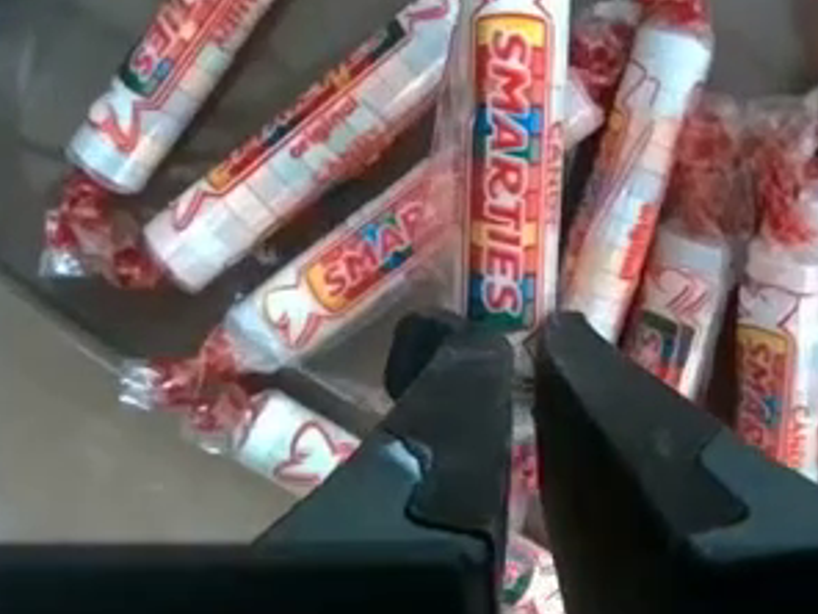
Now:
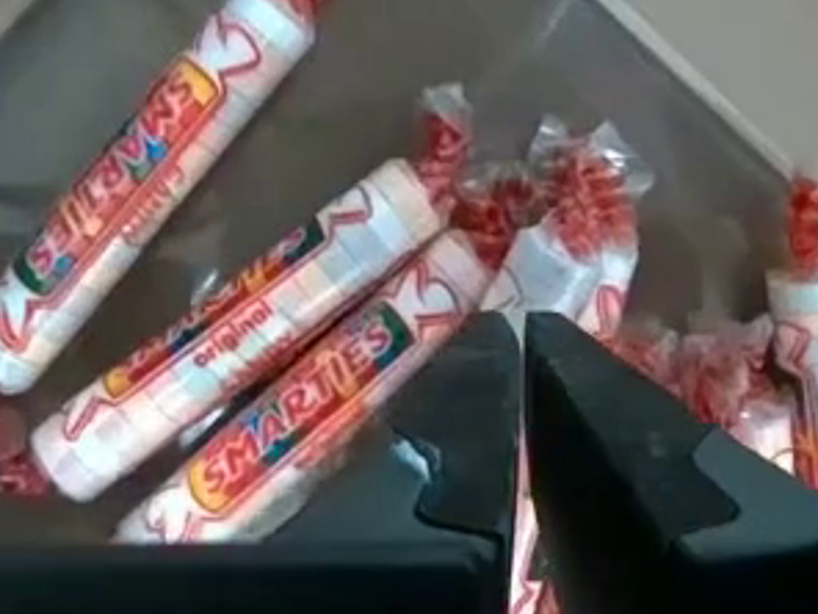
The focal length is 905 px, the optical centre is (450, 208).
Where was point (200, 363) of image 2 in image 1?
[294, 155]
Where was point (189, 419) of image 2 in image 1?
[288, 207]
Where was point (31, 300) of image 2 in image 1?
[137, 101]
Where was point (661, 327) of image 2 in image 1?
[721, 113]
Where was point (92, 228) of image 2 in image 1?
[187, 32]
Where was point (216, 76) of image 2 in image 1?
out of view
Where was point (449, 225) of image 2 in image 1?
hidden
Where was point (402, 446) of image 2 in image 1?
on the gripper
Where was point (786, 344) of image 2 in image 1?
out of view
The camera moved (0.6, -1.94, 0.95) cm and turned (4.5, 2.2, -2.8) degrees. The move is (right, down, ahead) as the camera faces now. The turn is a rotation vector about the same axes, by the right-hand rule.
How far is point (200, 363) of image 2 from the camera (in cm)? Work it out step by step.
Match in image 1: (294, 155)
Lens distortion: small
With the camera's turn undone = (294, 155) rotated by (-4.5, -2.2, 2.8) degrees = (259, 218)
Shift in y = 218 - 363 = -145 px
Pixels from centre = 218 - 208 = 10 px
Depth = (focal length × move down - pixels from centre × move ahead) / shift = (905 × (-1.94) - 10 × 0.95) / (-145) = (-1755.7 - 9.5) / (-145) = -1765.2 / (-145) = 12.2 cm
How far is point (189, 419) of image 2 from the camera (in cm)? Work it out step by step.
Match in image 1: (288, 207)
Lens distortion: small
With the camera's turn undone = (288, 207) rotated by (-4.5, -2.2, 2.8) degrees = (250, 270)
Shift in y = 270 - 419 = -149 px
Pixels from centre = 270 - 208 = 62 px
Depth = (focal length × move down - pixels from centre × move ahead) / shift = (905 × (-1.94) - 62 × 0.95) / (-149) = (-1755.7 - 58.9) / (-149) = -1814.6 / (-149) = 12.2 cm
